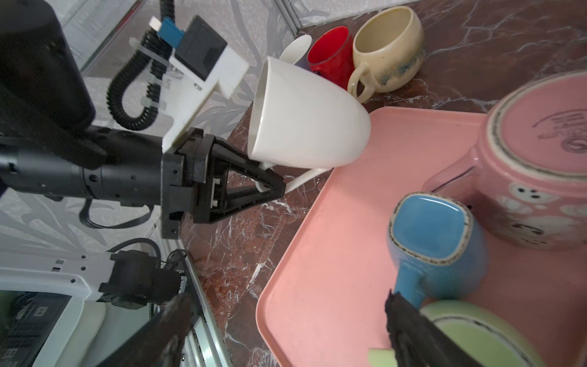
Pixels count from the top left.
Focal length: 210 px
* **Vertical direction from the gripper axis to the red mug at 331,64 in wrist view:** Up
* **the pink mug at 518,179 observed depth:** 0.131 meters
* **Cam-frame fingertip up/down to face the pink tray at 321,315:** Down
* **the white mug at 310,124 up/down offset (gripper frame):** 0.054 meters up
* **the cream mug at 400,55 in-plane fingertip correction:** 0.165 meters right; 0.109 meters up
